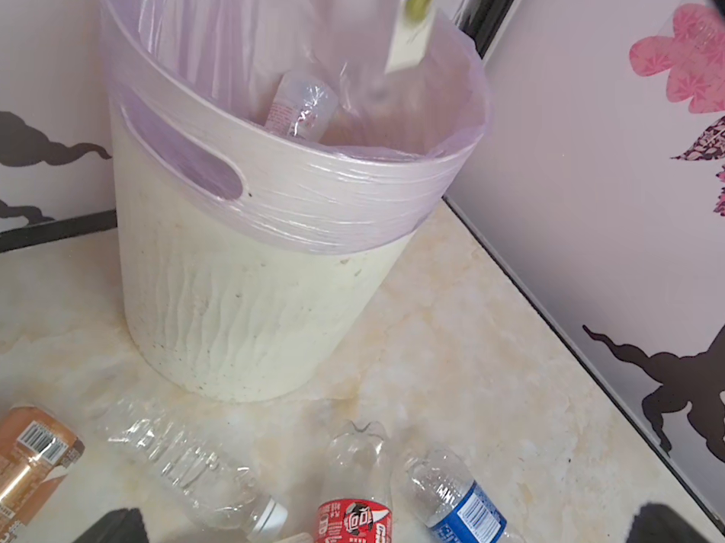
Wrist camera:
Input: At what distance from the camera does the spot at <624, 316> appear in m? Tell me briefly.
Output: Somewhere near 0.686 meters.
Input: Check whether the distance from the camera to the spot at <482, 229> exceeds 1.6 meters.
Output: No
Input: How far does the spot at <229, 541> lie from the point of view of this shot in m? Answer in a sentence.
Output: I'd estimate 0.420 meters.
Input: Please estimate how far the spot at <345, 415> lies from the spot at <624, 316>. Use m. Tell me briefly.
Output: Close to 0.418 meters.
